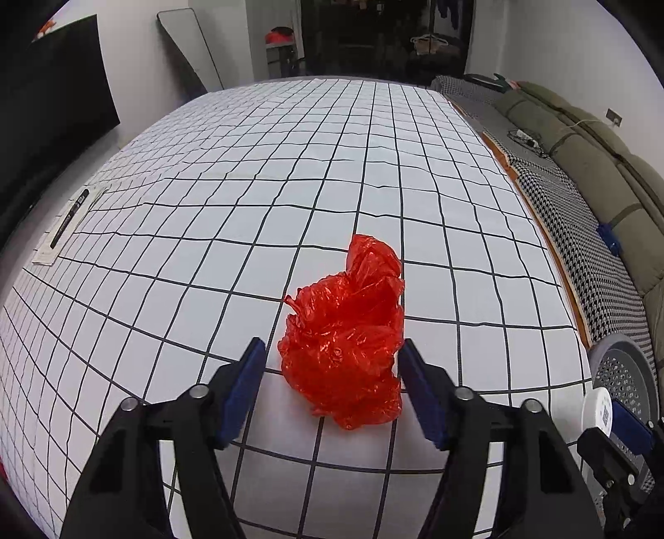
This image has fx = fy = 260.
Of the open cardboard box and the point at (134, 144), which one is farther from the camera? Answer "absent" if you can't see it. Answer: absent
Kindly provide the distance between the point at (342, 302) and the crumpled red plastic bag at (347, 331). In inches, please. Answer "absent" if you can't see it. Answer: 0.4
